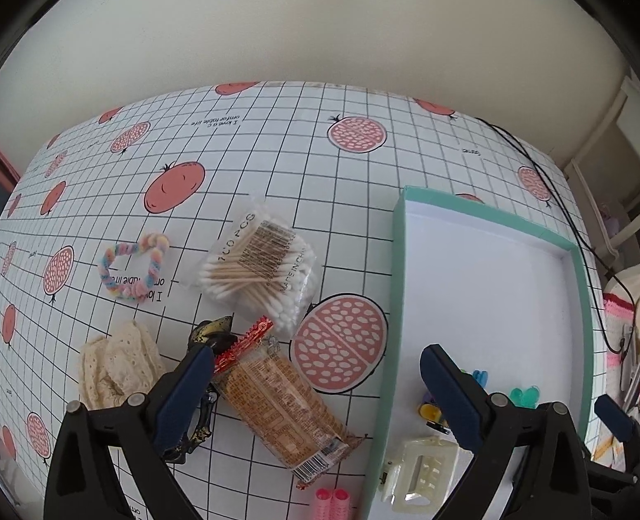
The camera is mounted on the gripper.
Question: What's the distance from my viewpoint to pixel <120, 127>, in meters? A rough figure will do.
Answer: Somewhere near 0.27 meters.

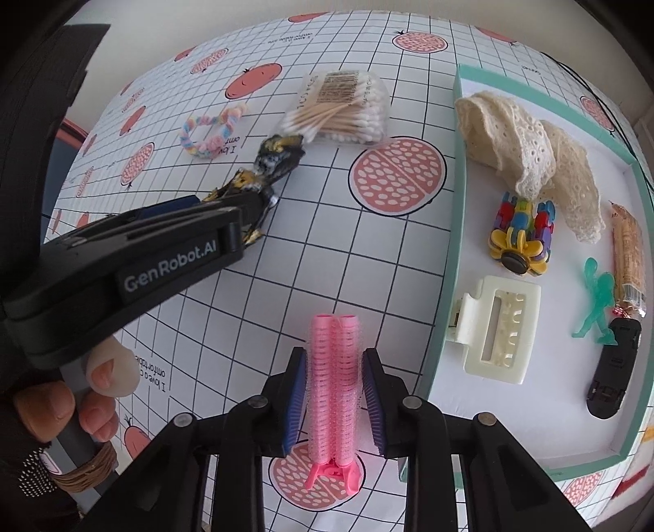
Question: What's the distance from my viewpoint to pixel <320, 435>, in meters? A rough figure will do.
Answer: Somewhere near 0.13 meters.

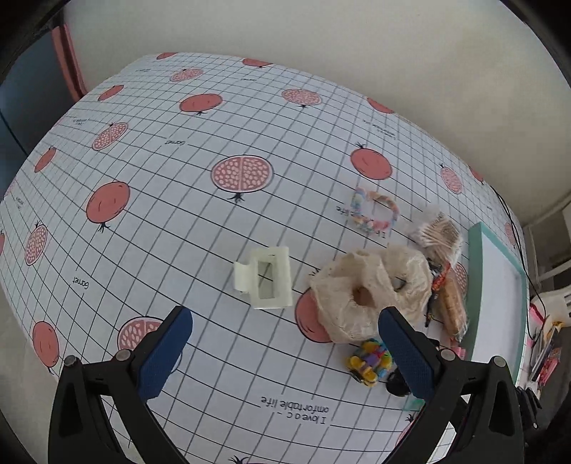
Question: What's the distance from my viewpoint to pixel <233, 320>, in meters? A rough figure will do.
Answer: Somewhere near 0.18 meters.

